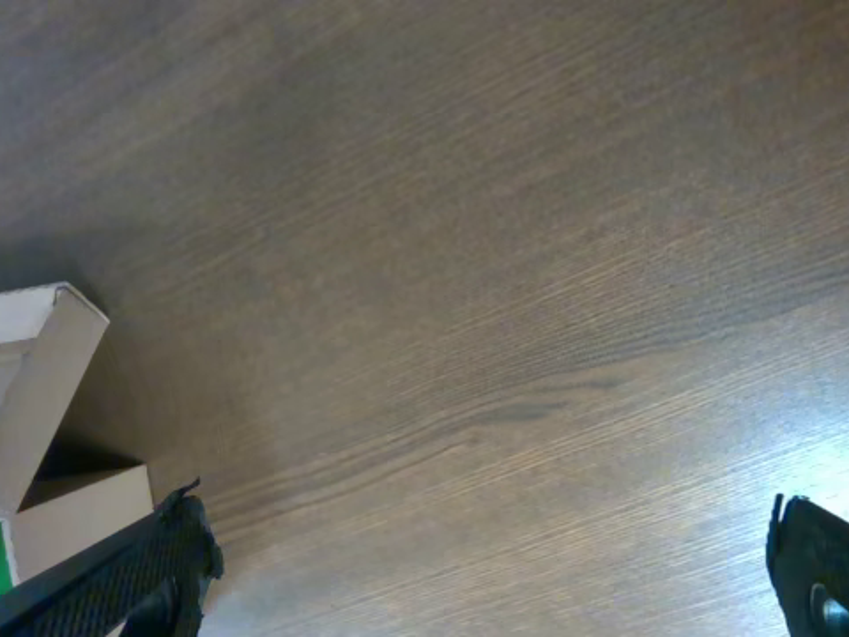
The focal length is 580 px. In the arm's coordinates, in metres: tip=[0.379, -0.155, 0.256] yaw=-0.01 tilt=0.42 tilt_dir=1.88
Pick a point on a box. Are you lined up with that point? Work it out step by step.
Box: pixel (23, 324)
Going straight down, the gripper lands at: (556, 360)
Error right in the picture ≈ -0.362 m
Error up in the picture ≈ 0.017 m
Picture right, in the arm's axes = (cos(yaw), sin(yaw)) = (cos(-0.01), sin(-0.01)) = (1.000, -0.010)
Picture up, in the arm's axes = (-sin(yaw), cos(yaw)) = (0.010, 1.000)
Move = error right × picture right + error up × picture up = -0.362 × (1.000, -0.010) + 0.017 × (0.010, 1.000) = (-0.362, 0.021) m
Goal = tip + move = (0.379, -0.155) + (-0.362, 0.021) = (0.017, -0.134) m
Length of the move = √((-0.362)² + 0.021²) = 0.363 m
Lined up (within 0.02 m)? 0.363 ≥ 0.02, so no
